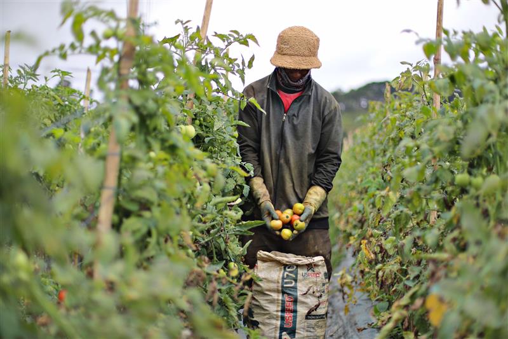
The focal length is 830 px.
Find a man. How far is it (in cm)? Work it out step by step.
Pixel: (291, 148)
Opposite edges: (289, 251), (293, 26)
Size in pixels = √((293 − 289)² + (251 − 26)²) = 225 px
True size ≈ 113.2 cm
Distance = focal length × true size / size in pixels = 830 × 113.2 / 225 = 417.6 cm
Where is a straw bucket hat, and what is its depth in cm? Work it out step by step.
Pixel: (296, 49)
Opposite edges: (274, 53), (319, 45)
Size in pixels = √((319 − 274)² + (53 − 45)²) = 46 px
True size ≈ 22.7 cm
Distance = focal length × true size / size in pixels = 830 × 22.7 / 46 = 409.6 cm
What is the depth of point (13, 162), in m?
2.339
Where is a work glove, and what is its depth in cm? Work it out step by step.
Pixel: (263, 201)
Opposite edges: (254, 177), (275, 233)
Size in pixels = √((275 − 254)² + (233 − 177)²) = 60 px
True size ≈ 29.7 cm
Distance = focal length × true size / size in pixels = 830 × 29.7 / 60 = 410.9 cm
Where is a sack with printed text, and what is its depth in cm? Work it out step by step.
Pixel: (289, 296)
Opposite edges: (285, 253), (294, 337)
Size in pixels = √((294 − 285)² + (337 − 253)²) = 84 px
True size ≈ 40.1 cm
Distance = focal length × true size / size in pixels = 830 × 40.1 / 84 = 396.2 cm
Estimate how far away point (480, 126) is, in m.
2.612
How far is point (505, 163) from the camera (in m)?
2.846
